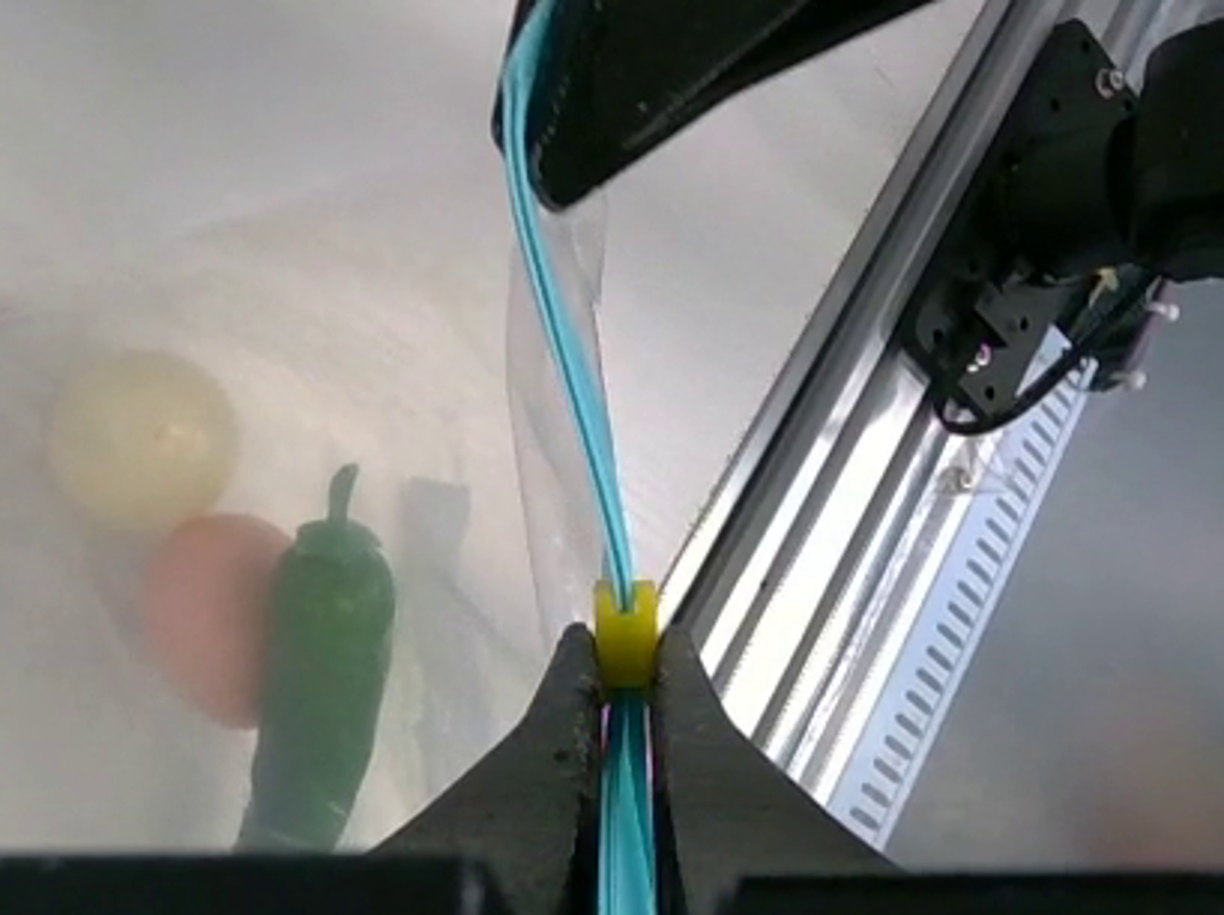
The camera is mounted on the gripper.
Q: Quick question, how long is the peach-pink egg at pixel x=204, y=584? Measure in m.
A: 0.057 metres
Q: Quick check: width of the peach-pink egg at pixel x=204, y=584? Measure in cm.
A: 3.5 centimetres
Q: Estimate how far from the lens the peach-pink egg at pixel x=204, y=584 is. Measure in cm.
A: 35.3 centimetres
